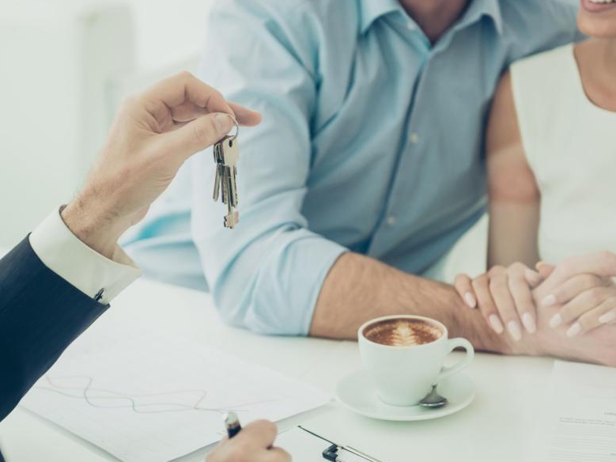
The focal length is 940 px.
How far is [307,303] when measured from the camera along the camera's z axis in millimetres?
1101

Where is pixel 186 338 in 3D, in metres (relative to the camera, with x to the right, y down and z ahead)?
(-0.14, 0.12, 1.07)

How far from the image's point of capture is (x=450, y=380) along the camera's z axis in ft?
3.09

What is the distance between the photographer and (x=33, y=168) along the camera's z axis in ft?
6.06

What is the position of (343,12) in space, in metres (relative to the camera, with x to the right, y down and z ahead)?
(0.05, -0.31, 1.35)

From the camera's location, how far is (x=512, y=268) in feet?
3.70

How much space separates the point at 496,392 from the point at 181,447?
12.5 inches

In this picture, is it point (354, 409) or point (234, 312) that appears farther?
point (234, 312)

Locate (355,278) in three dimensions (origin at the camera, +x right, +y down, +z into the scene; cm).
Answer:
(6, 6, 116)

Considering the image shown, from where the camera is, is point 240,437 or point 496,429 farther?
point 496,429

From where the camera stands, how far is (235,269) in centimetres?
120

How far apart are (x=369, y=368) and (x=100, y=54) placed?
1119 mm

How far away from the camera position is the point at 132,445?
82 centimetres

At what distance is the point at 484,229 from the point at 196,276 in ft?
1.51

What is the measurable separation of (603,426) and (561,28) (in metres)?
0.79

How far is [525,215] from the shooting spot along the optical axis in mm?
1403

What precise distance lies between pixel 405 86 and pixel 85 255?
2.21 feet

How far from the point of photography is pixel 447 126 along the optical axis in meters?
1.42

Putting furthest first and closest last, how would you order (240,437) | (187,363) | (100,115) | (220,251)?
(100,115) → (220,251) → (187,363) → (240,437)

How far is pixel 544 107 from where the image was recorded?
1376 mm

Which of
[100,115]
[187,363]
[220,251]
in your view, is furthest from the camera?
[100,115]

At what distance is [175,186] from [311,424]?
75 cm

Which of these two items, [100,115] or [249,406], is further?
[100,115]
